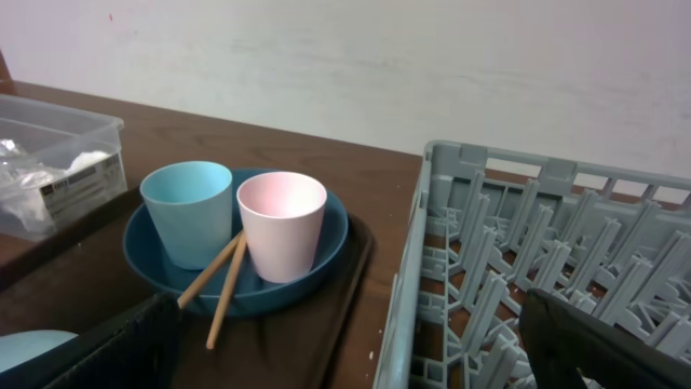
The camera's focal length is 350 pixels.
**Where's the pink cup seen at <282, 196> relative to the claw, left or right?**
The pink cup seen at <282, 196>? left.

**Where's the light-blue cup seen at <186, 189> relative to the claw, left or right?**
The light-blue cup seen at <186, 189>? left.

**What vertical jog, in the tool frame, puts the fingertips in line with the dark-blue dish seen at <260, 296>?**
Shift 11.1 cm down.

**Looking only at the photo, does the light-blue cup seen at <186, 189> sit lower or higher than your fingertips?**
In the photo, the light-blue cup seen at <186, 189> appears higher than the fingertips.

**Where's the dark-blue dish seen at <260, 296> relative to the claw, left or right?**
The dark-blue dish seen at <260, 296>? left.

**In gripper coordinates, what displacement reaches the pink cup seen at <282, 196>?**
You'd move 5.7 cm left, 6.7 cm down and 22.5 cm forward.

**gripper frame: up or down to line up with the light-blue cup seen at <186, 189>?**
It's down.

